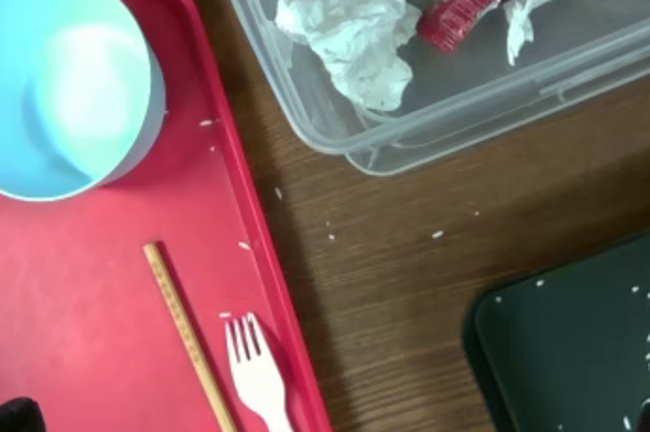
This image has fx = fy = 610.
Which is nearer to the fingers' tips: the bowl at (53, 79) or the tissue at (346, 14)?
The tissue
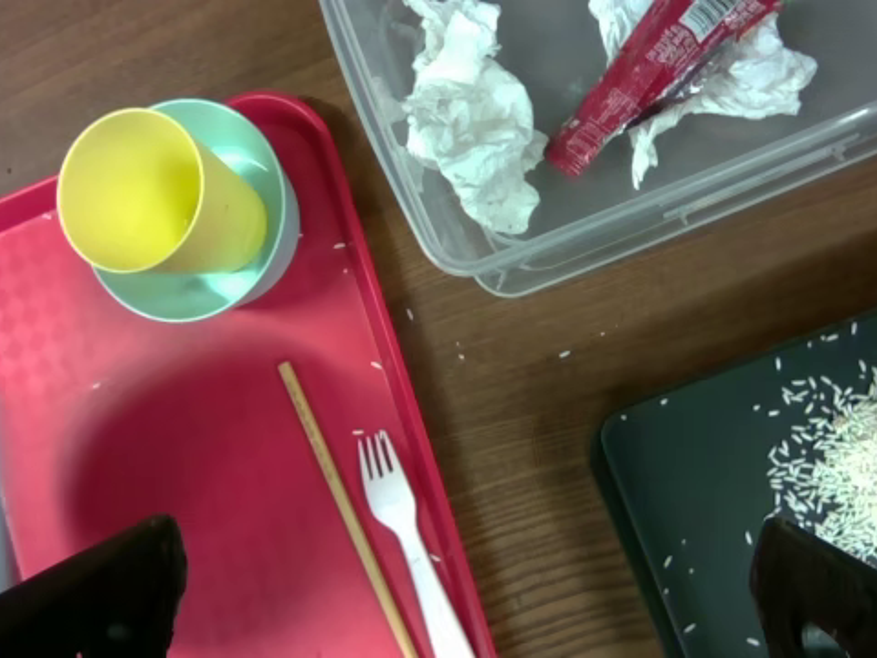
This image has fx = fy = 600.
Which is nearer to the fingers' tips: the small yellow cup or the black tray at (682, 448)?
The black tray
